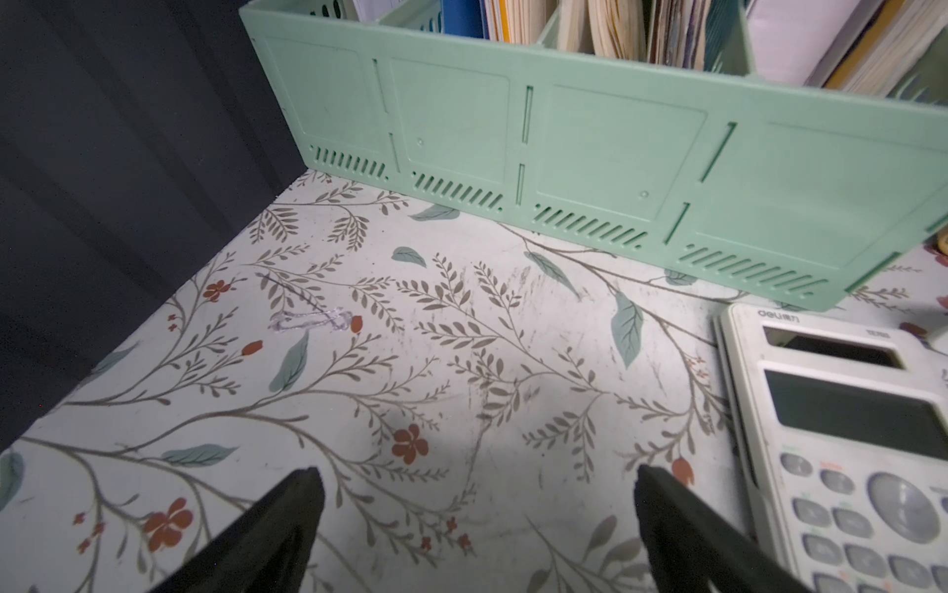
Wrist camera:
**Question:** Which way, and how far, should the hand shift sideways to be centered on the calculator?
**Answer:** right 14.2 cm

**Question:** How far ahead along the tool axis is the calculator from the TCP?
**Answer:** 3.9 cm

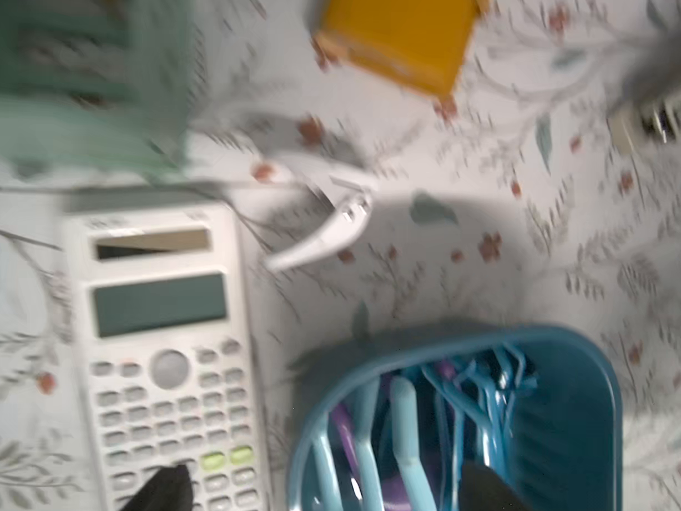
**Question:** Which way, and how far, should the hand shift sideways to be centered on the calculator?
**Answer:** left 7.1 cm

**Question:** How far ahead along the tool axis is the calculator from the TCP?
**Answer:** 7.3 cm

